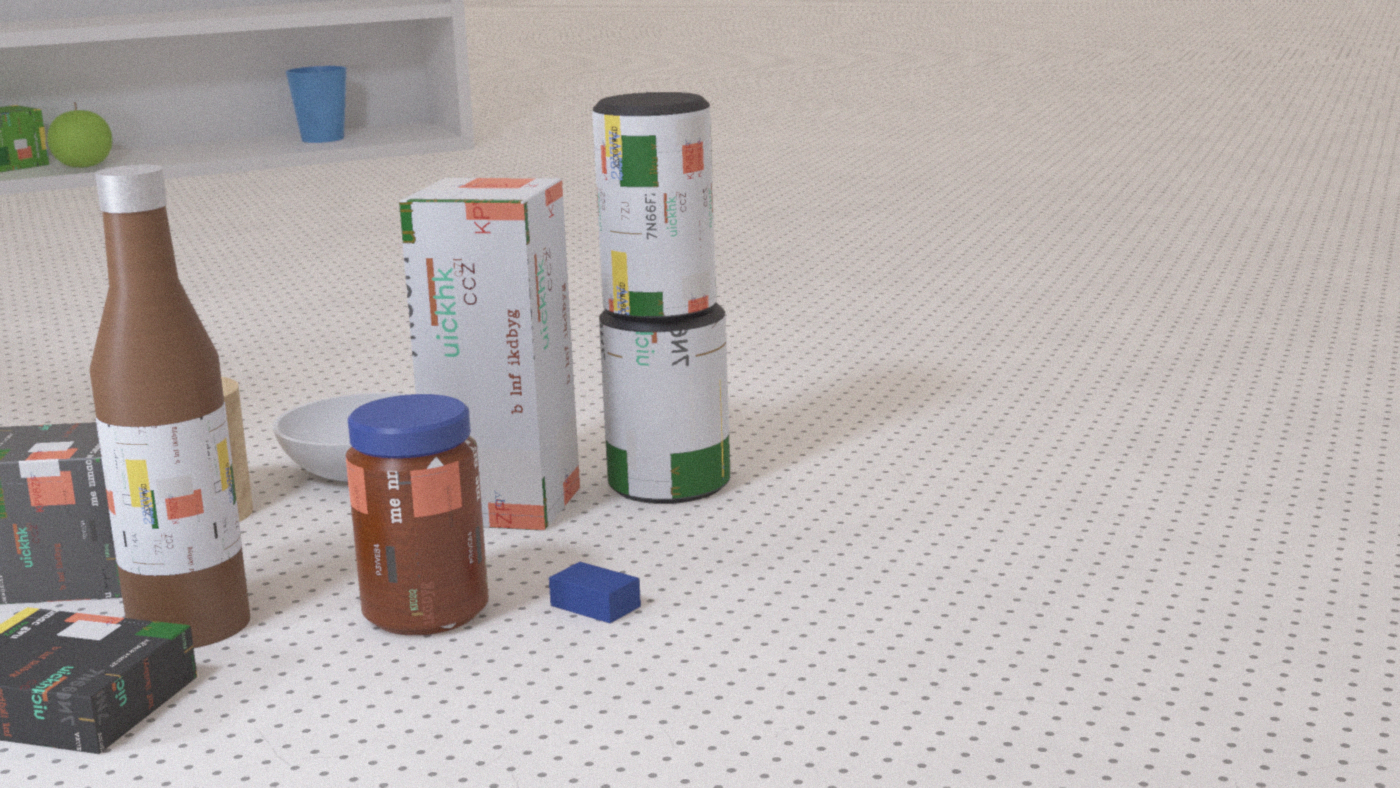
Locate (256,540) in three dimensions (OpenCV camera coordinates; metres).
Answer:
(-0.251, 0.083, 0.987)

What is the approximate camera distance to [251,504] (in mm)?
1029

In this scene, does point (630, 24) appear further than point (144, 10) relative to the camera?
Yes

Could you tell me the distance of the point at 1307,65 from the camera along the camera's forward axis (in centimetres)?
281.0

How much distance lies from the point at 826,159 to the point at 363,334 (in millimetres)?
864

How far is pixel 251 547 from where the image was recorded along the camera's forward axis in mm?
977

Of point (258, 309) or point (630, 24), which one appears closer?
point (258, 309)

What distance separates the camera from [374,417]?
2.762 feet

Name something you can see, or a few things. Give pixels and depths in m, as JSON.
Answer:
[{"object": "box", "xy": [86, 676], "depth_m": 0.764}, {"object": "block", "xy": [595, 592], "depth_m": 0.863}]

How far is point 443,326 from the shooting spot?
3.152ft

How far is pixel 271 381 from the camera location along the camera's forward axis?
1.290m

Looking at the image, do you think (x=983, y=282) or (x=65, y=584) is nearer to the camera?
(x=65, y=584)

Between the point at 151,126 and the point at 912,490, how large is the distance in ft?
5.188

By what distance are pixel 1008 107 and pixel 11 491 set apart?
1.834 m

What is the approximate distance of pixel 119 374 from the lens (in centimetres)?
81.1

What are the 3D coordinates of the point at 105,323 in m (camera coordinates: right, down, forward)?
(-0.279, -0.033, 0.818)

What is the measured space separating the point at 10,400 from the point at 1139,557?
2.674 ft

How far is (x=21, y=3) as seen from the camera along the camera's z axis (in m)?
2.198
